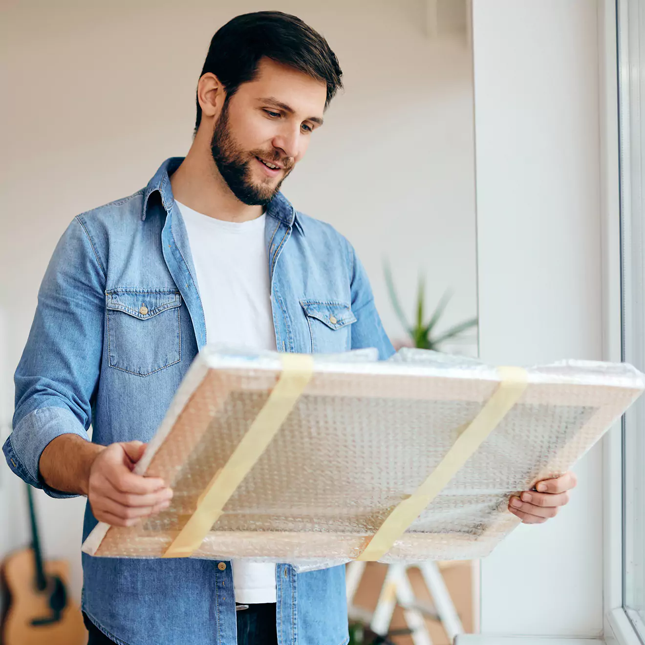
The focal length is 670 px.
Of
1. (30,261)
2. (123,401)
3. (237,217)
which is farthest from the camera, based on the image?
(30,261)

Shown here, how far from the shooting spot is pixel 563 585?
1.39 meters

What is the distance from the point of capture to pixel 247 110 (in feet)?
3.75

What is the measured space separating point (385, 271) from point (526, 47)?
1.19m

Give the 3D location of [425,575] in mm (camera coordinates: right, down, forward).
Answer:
(361, 888, 2348)

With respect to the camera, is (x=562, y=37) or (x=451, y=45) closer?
(x=562, y=37)

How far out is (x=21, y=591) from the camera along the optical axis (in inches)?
91.3

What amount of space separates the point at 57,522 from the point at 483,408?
2.20 metres

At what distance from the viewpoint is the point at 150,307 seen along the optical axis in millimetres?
1036

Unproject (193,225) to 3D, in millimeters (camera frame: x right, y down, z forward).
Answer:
(-222, -165, 1146)

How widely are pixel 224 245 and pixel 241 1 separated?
5.63 ft

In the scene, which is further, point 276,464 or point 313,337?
point 313,337

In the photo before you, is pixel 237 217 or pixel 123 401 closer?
pixel 123 401

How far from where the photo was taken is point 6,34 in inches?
96.4

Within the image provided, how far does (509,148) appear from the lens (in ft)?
4.43

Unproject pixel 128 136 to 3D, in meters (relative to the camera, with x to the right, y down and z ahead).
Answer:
(-0.71, -0.68, 2.46)

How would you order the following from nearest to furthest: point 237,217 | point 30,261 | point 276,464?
point 276,464 < point 237,217 < point 30,261

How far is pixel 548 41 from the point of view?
133 cm

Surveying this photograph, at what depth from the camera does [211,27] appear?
8.12 feet

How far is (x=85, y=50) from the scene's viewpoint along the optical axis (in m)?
2.46

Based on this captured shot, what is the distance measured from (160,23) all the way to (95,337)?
1879mm

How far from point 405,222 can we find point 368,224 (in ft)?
0.45

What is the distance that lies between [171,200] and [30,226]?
1533 mm
